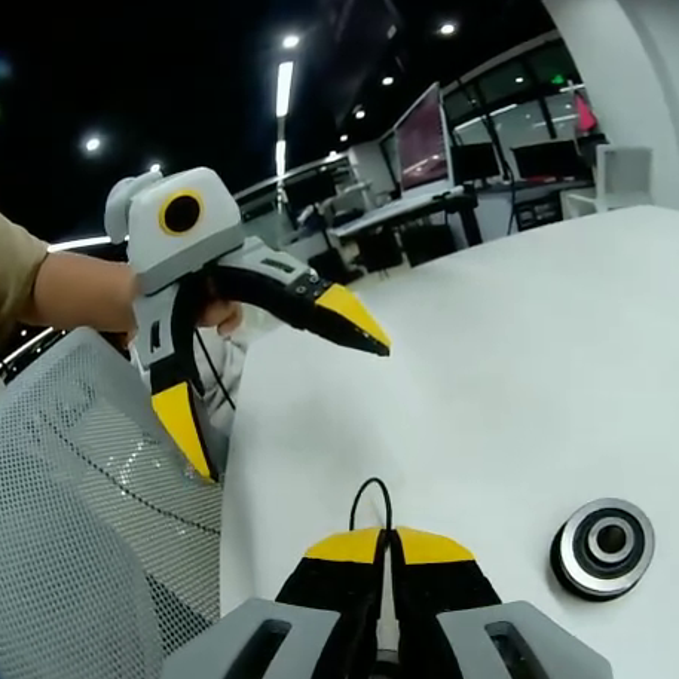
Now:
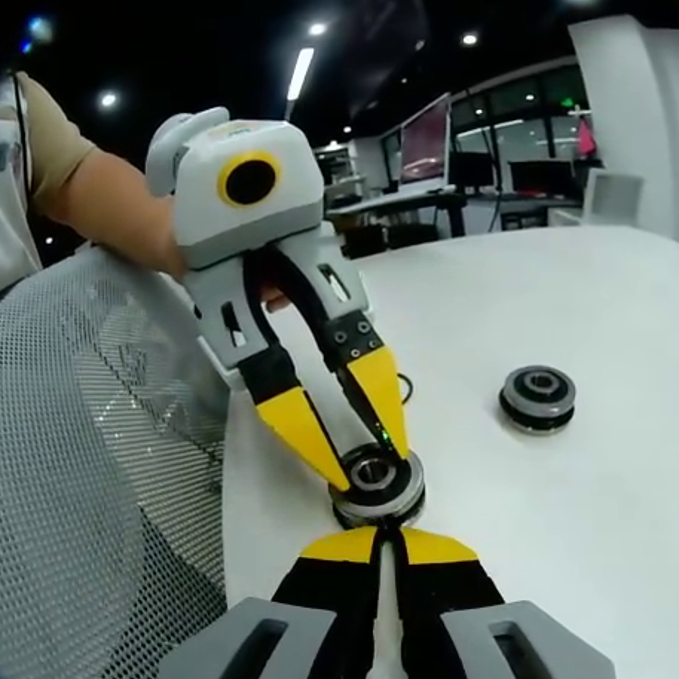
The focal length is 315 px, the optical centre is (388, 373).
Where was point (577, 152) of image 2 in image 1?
[578, 129]
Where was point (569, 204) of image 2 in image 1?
[581, 185]
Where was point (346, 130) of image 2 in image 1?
[343, 138]
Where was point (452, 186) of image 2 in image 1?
[458, 187]
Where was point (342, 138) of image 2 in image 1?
[340, 147]
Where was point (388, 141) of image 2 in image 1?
[387, 144]
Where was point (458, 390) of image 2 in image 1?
[494, 524]
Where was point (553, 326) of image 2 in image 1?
[612, 383]
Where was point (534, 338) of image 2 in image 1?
[591, 410]
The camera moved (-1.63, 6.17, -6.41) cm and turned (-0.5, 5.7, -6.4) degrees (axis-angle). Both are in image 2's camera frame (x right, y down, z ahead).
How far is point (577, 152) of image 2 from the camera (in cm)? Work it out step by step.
Match in image 1: (578, 129)
Lens distortion: too large to triangulate
Depth by eye ≈ 154.9 cm
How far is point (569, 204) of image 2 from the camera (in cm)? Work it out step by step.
Match in image 1: (581, 185)
Lens distortion: too large to triangulate
Depth by eye ≈ 156.8 cm
